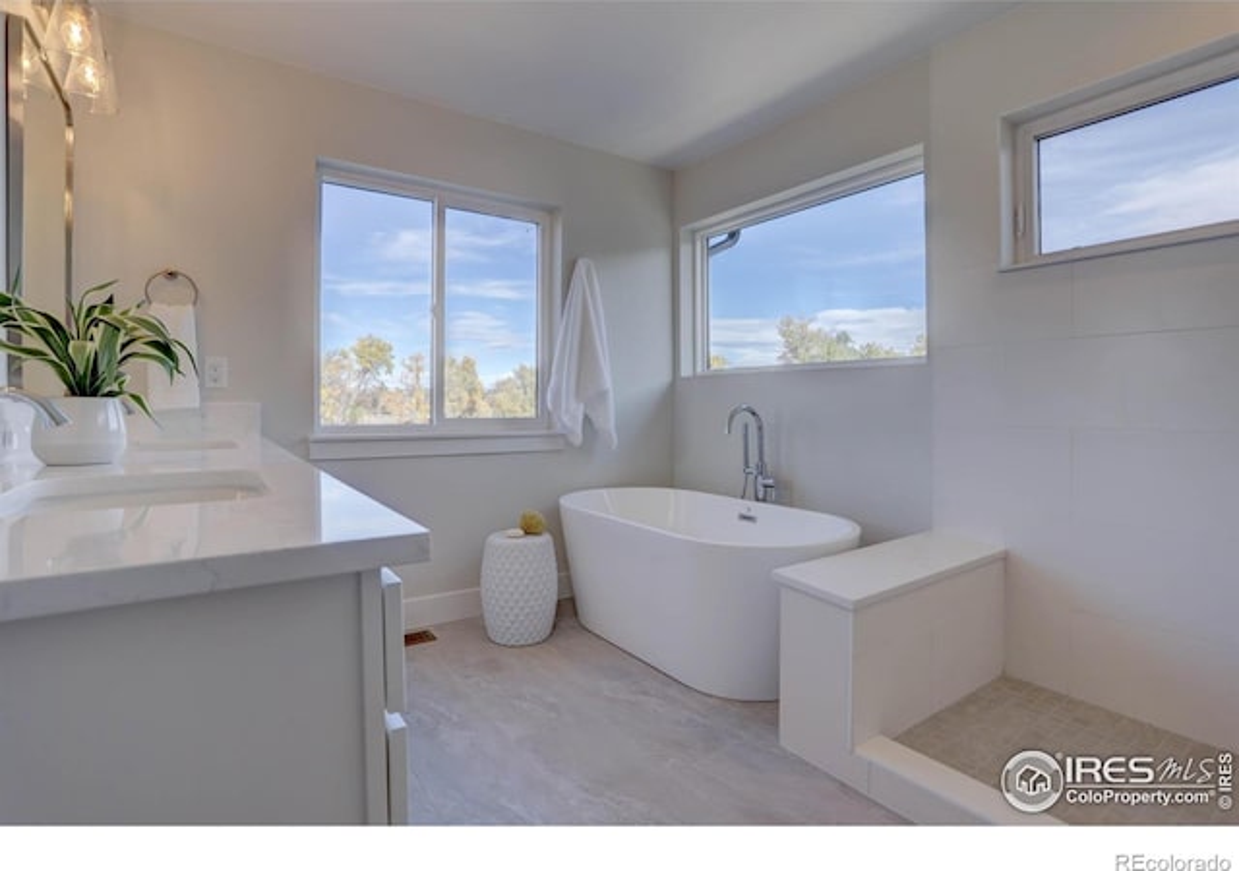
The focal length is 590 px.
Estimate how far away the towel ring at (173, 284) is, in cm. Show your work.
Endpoints: (143, 288), (199, 288)
Real size ≈ 20.1 cm
Size in the image = 199 - 143 = 56 px
Depth = focal length × real size / size in the image = 590 × 20.1 / 56 = 211.8 cm
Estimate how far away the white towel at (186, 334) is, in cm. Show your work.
Endpoints: (173, 304), (173, 410)
Real size ≈ 37.1 cm
Size in the image = 410 - 304 = 106 px
Depth = focal length × real size / size in the image = 590 × 37.1 / 106 = 206.5 cm
